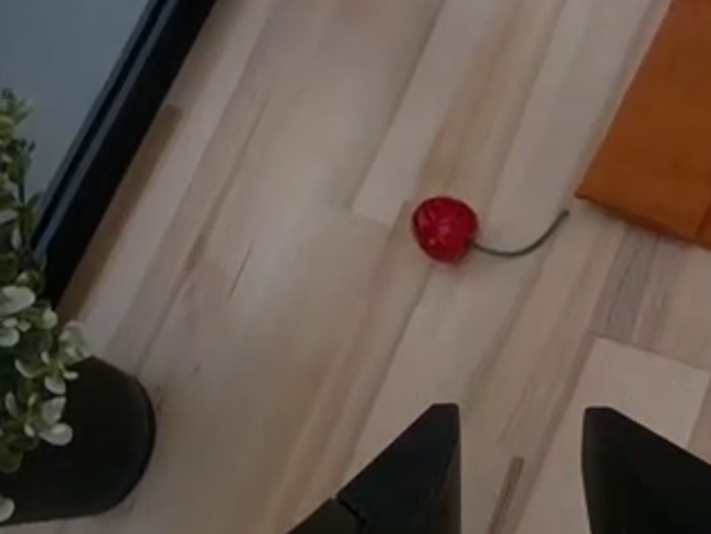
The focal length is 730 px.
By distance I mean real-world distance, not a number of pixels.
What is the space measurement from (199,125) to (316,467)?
0.623 feet

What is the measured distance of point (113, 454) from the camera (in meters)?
0.307

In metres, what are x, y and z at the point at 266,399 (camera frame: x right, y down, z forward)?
(-0.036, 0.056, 0.312)

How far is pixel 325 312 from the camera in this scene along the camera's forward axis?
0.313 metres

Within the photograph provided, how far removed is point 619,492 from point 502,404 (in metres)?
0.184

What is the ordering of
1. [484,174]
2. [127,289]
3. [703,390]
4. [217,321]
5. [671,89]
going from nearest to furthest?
[703,390]
[671,89]
[484,174]
[217,321]
[127,289]

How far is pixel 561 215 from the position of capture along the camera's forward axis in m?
0.278

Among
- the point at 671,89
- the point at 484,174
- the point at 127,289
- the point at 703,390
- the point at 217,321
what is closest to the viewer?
the point at 703,390

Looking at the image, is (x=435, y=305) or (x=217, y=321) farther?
(x=217, y=321)

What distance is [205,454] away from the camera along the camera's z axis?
31.6 centimetres

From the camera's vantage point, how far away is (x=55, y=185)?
39.1 centimetres

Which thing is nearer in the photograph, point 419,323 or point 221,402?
point 419,323

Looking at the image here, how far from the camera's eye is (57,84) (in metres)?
1.925

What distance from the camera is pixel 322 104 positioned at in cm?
35.4

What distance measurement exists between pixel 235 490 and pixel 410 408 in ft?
0.273

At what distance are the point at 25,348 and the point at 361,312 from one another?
0.134 meters

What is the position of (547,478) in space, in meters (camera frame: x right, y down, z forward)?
(0.068, 0.074, 0.246)

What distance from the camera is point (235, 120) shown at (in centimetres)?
37.7

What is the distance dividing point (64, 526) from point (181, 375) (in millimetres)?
85

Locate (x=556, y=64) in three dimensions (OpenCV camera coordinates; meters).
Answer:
(0.085, -0.085, 0.303)

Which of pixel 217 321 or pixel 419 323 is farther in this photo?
pixel 217 321

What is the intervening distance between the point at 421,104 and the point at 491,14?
51 mm

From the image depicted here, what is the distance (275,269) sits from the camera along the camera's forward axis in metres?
0.333
